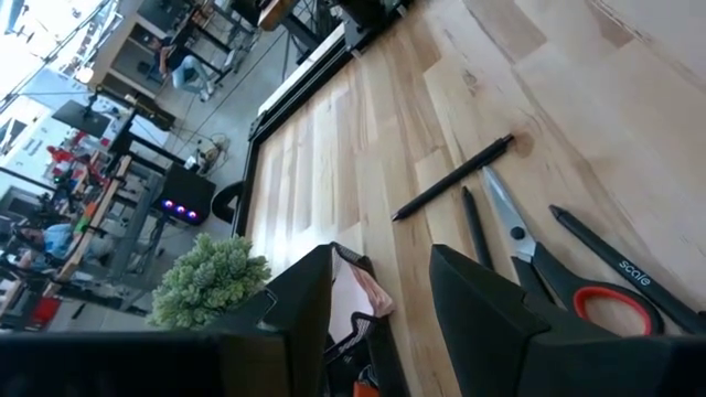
When the gripper slides sideways to push the scissors located at [542, 265], which side of the gripper leads, right or left, from the camera's view?
a: right
b: left
=> a
Suppose a camera move to centre the scissors located at [542, 265] is too small. Which side of centre will the scissors located at [542, 265] still be on, left or right?
a: left
b: right
=> b
